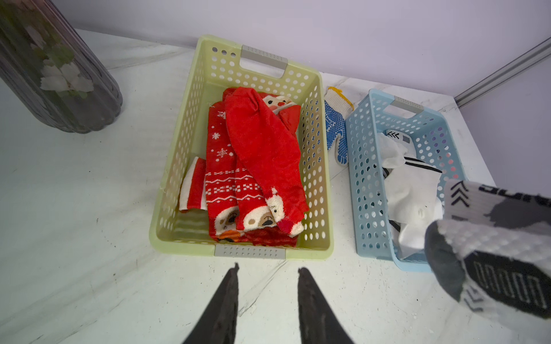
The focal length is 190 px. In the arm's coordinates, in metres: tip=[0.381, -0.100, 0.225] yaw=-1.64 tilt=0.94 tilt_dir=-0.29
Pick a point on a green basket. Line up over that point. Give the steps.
Green basket: pixel (250, 251)
Going straight down, the gripper lands at: (228, 270)
Error right in the picture ≈ 0.013 m
Error up in the picture ≈ 0.020 m
Picture right, in the arm's axes = (cos(yaw), sin(yaw)) = (cos(-1.64), sin(-1.64)) = (-0.069, -0.998)
Picture up, in the arm's axes = (-sin(yaw), cos(yaw)) = (0.998, -0.069)
Move = error right * picture right + error up * picture up = 0.013 * (-0.069, -0.998) + 0.020 * (0.998, -0.069) = (0.019, -0.014) m
Target = tip + move = (0.381, -0.100) + (0.019, -0.014) = (0.400, -0.114) m
Distance to move = sqrt(0.019^2 + (-0.014)^2) = 0.024 m
Lined up before the move (within 0.02 m)? 0.024 >= 0.02, so no
